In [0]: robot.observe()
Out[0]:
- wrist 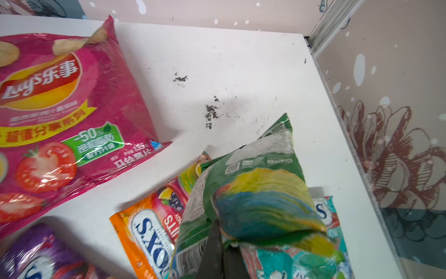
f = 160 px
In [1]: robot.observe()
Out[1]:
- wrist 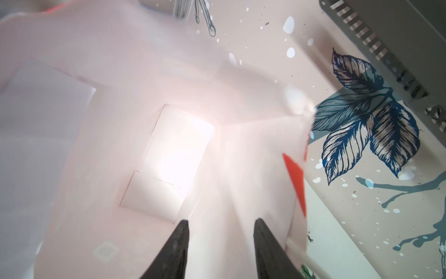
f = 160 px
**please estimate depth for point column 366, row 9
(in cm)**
around 20.1cm

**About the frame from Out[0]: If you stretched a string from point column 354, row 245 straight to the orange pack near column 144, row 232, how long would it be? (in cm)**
around 32.9cm

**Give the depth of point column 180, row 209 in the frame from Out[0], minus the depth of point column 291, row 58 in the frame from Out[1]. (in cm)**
-23.5cm

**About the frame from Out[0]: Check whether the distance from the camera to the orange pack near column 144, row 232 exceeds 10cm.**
yes

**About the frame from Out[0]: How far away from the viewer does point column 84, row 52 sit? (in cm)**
around 22.3cm

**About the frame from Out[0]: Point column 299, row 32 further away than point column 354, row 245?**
yes

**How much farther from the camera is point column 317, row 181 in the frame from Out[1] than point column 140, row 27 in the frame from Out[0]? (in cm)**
20.4cm

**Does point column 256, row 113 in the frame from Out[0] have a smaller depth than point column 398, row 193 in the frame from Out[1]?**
yes

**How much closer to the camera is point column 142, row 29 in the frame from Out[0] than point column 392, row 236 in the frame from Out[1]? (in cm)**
11.9cm

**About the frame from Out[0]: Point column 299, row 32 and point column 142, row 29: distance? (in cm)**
around 40.5cm

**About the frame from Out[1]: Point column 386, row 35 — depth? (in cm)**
around 20.0cm

